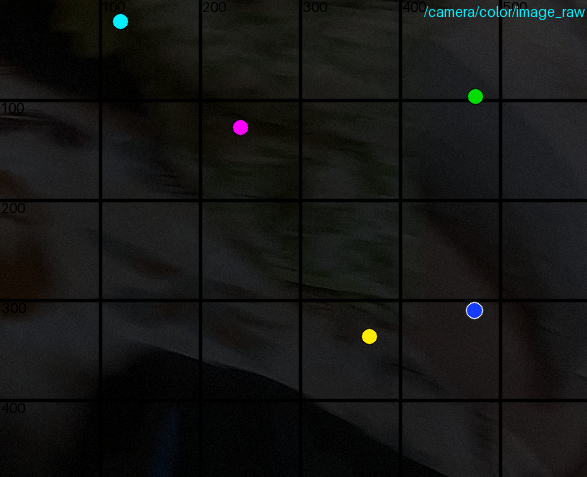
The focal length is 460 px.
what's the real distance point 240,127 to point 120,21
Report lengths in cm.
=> About 15.6 centimeters.
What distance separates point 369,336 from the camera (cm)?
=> About 48.1 centimeters.
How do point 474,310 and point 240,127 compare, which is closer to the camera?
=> Point 240,127.
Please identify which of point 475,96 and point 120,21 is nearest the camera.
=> Point 120,21.
